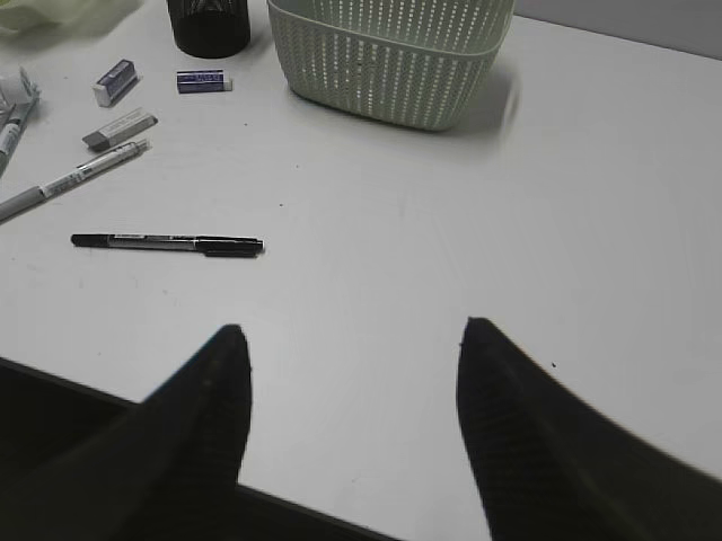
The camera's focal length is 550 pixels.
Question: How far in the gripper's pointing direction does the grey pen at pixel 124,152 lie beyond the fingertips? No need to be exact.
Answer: 35 centimeters more.

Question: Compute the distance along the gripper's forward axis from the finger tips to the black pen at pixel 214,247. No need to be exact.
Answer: Still 27 centimeters.

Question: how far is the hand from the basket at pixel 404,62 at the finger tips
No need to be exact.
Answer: About 38 centimeters from the basket at pixel 404,62.

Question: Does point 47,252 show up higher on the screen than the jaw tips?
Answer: Yes.

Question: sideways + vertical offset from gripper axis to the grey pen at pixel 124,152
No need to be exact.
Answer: The in-plane displacement from the gripper axis to the grey pen at pixel 124,152 amounts to 19 centimeters to the left and 4 centimeters down.

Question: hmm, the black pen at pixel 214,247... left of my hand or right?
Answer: I'd say left.

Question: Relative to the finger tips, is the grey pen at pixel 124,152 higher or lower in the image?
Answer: In the image, the grey pen at pixel 124,152 appears higher than the finger tips.

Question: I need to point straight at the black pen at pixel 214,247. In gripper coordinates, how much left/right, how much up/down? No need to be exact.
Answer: Move 10 centimeters to the left and 9 centimeters down.

